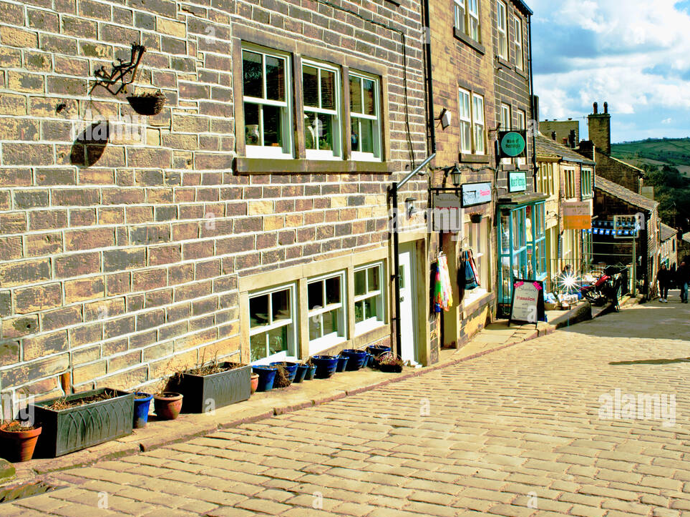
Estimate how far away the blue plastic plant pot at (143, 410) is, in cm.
645.3
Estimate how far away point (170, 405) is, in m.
6.785
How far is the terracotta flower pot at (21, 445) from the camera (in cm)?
534.8
